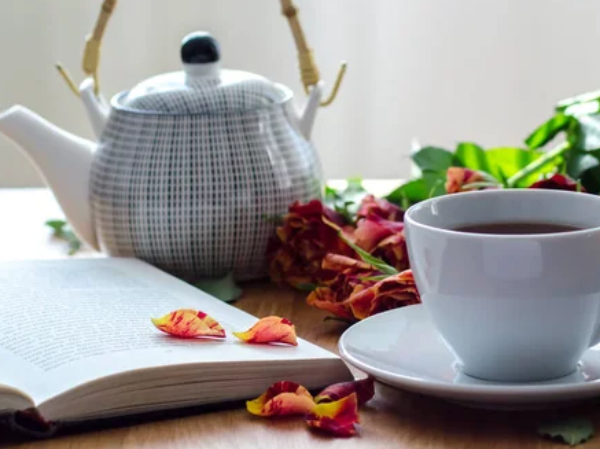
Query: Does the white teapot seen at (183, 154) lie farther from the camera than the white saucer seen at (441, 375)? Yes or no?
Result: yes
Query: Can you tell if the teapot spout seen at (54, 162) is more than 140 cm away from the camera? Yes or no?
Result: no
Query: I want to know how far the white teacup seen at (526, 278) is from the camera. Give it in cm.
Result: 67.8 cm
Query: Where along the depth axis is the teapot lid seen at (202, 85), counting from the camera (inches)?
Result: 35.7 in
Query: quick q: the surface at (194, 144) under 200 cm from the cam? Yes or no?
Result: yes
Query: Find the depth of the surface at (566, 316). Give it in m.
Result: 0.687 m
